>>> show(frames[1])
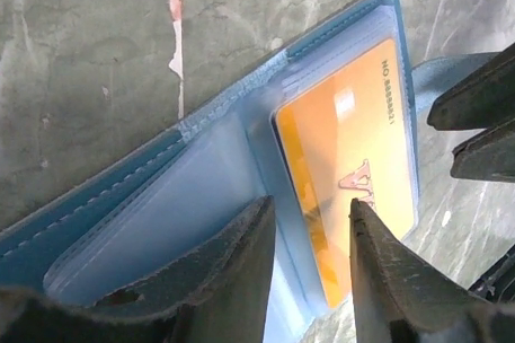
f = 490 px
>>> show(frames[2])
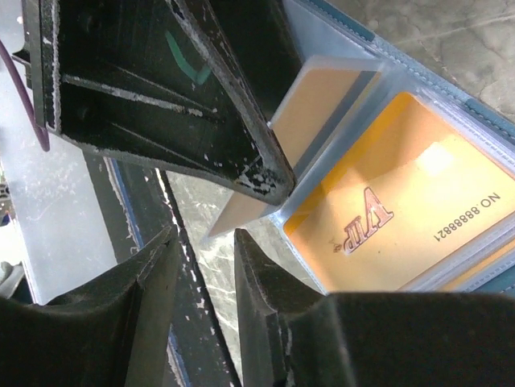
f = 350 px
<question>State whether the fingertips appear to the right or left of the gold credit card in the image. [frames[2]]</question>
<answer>left</answer>
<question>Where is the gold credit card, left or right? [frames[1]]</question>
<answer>right</answer>
